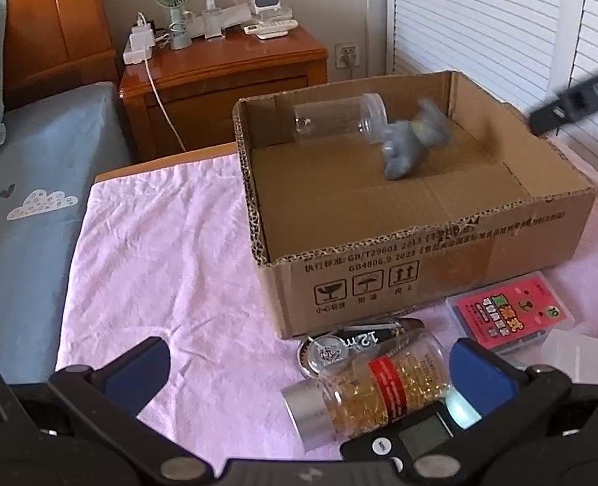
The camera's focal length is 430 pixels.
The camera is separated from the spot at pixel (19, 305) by 44.3 centimetres.
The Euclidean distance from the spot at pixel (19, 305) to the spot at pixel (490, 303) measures 50.4 centimetres.
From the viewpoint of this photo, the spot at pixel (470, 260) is 27.5 centimetres away.
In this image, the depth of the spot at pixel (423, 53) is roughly 112.4 centimetres.
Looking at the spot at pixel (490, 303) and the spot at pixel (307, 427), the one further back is the spot at pixel (490, 303).
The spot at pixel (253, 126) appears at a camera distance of 44.0 centimetres.
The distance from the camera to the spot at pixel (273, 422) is 25.0 centimetres.
